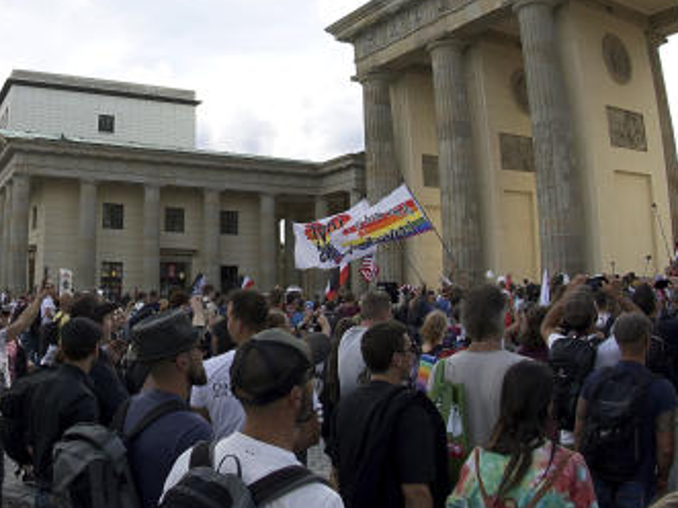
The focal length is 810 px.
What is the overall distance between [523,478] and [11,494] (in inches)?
248

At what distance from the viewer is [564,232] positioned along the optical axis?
25.1 m

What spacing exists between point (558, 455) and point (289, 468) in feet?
4.80

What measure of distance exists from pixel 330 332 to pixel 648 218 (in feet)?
72.5

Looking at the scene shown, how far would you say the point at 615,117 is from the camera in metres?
28.6

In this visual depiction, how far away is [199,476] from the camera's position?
2.32 m

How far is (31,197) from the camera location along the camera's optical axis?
39492 millimetres

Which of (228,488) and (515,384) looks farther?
(515,384)

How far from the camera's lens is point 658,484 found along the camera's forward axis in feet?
17.4

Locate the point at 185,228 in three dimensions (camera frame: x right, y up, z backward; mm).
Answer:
(-8381, 1376, -43118)

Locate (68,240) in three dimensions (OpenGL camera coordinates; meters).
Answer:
(-13.70, 0.59, -39.45)

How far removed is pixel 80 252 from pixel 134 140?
18085 mm

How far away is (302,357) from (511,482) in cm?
119

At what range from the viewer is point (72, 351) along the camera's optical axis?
4.40m

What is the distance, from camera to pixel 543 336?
753cm

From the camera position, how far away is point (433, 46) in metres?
29.7

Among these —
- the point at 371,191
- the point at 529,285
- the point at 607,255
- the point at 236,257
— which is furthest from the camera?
the point at 236,257

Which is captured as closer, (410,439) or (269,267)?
(410,439)

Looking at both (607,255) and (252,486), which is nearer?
(252,486)

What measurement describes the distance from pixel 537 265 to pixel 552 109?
6.35m

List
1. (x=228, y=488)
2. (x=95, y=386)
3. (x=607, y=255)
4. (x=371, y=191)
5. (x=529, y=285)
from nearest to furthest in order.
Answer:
(x=228, y=488), (x=95, y=386), (x=529, y=285), (x=607, y=255), (x=371, y=191)

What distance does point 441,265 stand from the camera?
103 ft

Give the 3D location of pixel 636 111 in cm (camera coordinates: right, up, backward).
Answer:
(963, 498, -2986)
